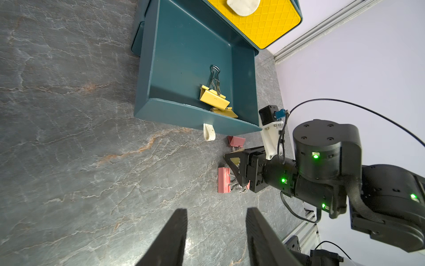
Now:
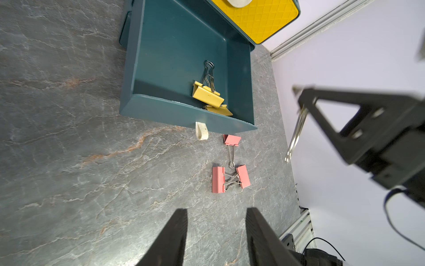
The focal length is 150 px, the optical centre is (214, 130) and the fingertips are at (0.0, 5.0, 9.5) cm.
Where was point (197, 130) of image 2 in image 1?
[205, 131]
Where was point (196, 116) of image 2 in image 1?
[204, 118]
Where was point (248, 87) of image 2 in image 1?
[252, 90]
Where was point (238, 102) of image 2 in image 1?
[242, 104]
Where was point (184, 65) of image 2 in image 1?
[192, 69]
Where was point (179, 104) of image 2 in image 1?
[189, 107]
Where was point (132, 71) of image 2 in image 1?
[148, 77]
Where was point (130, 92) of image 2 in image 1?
[147, 96]
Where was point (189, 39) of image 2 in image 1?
[196, 45]
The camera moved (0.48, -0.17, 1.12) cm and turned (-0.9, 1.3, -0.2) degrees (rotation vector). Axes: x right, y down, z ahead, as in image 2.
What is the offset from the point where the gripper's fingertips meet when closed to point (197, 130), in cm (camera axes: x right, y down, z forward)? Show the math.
Same point in image 1: (205, 131)
Lens distortion: small
Without the rotation = (205, 131) rotated by (0.9, -1.3, 0.2) degrees = (202, 129)
Parallax in x = 202 - 197 = 5 px, too small to triangulate
Estimated depth ≈ 20.2 cm
Right of the camera = (x - centre x) × depth / focal length = (197 - 214) × 20.2 / 150 = -2.3 cm
Down from the camera = (y - centre y) × depth / focal length = (130 - 130) × 20.2 / 150 = 0.0 cm
Offset = (right, down, depth) - fingertips = (-2.3, 0.0, 20.2) - (0.0, 5.0, 9.5) = (-2.3, -5.0, 10.7) cm
Between the fingers? no
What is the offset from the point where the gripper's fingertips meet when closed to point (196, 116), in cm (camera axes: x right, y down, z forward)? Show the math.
Same point in image 1: (204, 118)
Lens distortion: small
Without the rotation = (204, 118) rotated by (0.9, -1.3, 0.2) degrees = (201, 116)
Parallax in x = 201 - 196 = 5 px, too small to triangulate
Estimated depth ≈ 18.3 cm
Right of the camera = (x - centre x) × depth / focal length = (196 - 214) × 18.3 / 150 = -2.2 cm
Down from the camera = (y - centre y) × depth / focal length = (116 - 130) × 18.3 / 150 = -1.7 cm
Offset = (right, down, depth) - fingertips = (-2.2, -1.7, 18.3) - (0.0, 5.0, 9.5) = (-2.2, -6.7, 8.8) cm
Between the fingers? no
